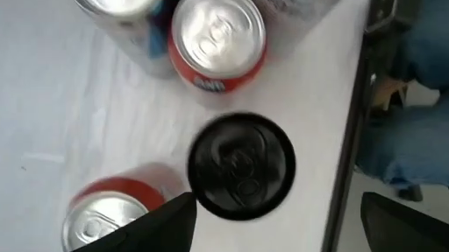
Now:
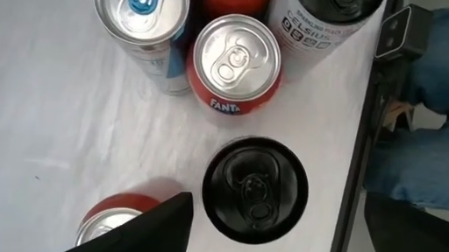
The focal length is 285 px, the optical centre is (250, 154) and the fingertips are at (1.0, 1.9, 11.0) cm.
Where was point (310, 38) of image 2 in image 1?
[295, 8]
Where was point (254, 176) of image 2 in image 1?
[239, 152]
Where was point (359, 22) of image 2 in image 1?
out of view
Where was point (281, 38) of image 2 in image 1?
[264, 10]
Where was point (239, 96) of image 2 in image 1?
[224, 73]
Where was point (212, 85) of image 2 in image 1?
[195, 62]
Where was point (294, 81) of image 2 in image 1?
[282, 57]
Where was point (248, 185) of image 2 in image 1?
[234, 161]
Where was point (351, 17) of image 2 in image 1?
out of view
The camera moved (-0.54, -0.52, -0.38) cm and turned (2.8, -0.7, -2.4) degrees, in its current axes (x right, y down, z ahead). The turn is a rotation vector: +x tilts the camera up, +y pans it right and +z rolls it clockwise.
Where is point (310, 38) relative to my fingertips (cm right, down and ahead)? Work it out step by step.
Match in image 1: (295, 8)
Lens distortion: small
Corrected for the turn = (295, 8) rotated by (-2.8, 0.7, 2.4) degrees = (303, 27)
Parallax in y = 27 - 38 = -11 px
Pixels from centre = 27 - 154 = -127 px
Depth = (focal length * move down - pixels from centre * move ahead) / parallax = (285 * (-0.52) - (-127) * (-0.38)) / (-11) = (-148.2 - 48.26) / (-11) = -196.46 / (-11) = 17.9 cm
Right of the camera = (x - centre x) * depth / focal length = (310 - 250) * 17.9 / 285 = 3.8 cm
Down from the camera = (y - centre y) * depth / focal length = (38 - 154) * 17.9 / 285 = -7.3 cm
Offset = (right, down, depth) - fingertips = (3.8, -7.3, 17.9) - (1.0, 1.9, 11.0) = (2.8, -9.2, 6.9) cm
Would closing now pinch that exact spot? no
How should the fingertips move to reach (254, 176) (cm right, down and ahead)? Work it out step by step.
Match in image 1: (239, 152)
Lens distortion: small
Corrected for the turn = (239, 152) rotated by (-2.8, 0.7, 2.4) degrees = (242, 166)
Parallax in x = 242 - 254 = -12 px
Pixels from centre = 242 - 250 = -8 px
Depth = (focal length * move right - pixels from centre * move ahead) / parallax = (285 * (-0.54) - (-8) * (-0.38)) / (-12) = (-153.9 - 3.04) / (-12) = -156.94 / (-12) = 13.1 cm
Right of the camera = (x - centre x) * depth / focal length = (254 - 250) * 13.1 / 285 = 0.2 cm
Down from the camera = (y - centre y) * depth / focal length = (176 - 154) * 13.1 / 285 = 1.0 cm
Offset = (right, down, depth) - fingertips = (0.2, 1.0, 13.1) - (1.0, 1.9, 11.0) = (-0.8, -0.9, 2.1) cm
Would closing now pinch that exact spot? no
